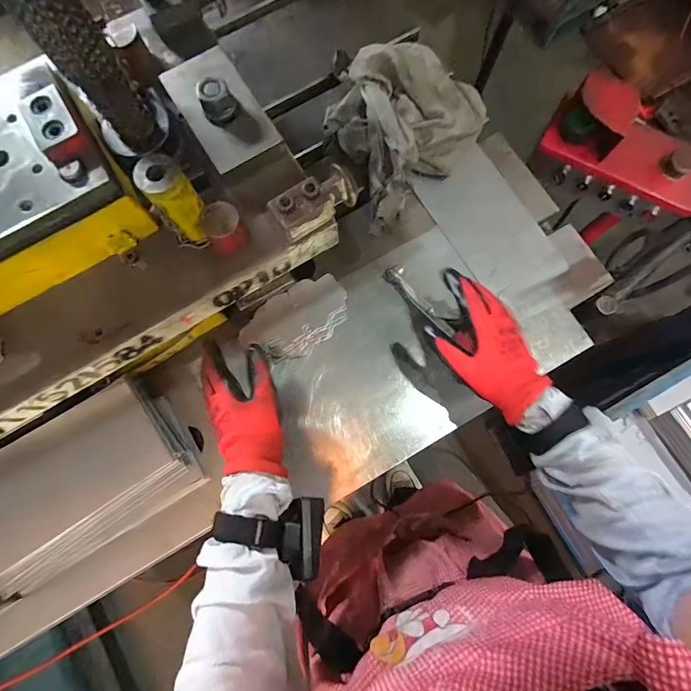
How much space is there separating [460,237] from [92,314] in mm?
483

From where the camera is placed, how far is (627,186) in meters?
0.88

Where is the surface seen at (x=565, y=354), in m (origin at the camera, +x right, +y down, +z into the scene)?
(0.303, 0.012, 0.529)

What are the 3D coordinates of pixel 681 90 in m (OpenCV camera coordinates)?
(1.567, -1.189, 1.792)

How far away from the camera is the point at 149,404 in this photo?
484 mm

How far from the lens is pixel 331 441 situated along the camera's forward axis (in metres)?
0.51

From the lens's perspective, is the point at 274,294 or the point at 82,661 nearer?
the point at 274,294

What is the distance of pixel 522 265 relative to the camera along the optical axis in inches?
21.77

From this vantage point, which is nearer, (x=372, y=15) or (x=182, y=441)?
(x=182, y=441)

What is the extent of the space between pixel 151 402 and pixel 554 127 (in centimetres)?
98.5

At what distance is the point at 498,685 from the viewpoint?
0.20 metres

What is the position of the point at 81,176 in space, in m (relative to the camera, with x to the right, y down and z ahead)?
(-0.240, -0.153, 0.349)

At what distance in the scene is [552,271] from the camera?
0.55 meters

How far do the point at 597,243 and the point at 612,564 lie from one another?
3.161 ft

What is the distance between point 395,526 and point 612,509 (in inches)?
10.53

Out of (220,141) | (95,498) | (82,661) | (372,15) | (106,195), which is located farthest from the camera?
(82,661)

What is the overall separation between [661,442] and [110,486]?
4.640 ft

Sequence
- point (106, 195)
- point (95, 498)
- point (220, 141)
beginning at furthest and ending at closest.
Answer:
1. point (95, 498)
2. point (220, 141)
3. point (106, 195)

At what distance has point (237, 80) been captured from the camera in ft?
1.47

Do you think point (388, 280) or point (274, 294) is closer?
point (274, 294)

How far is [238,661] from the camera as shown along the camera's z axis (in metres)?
0.28

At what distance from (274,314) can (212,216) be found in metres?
0.14

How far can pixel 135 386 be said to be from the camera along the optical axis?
48.1 cm
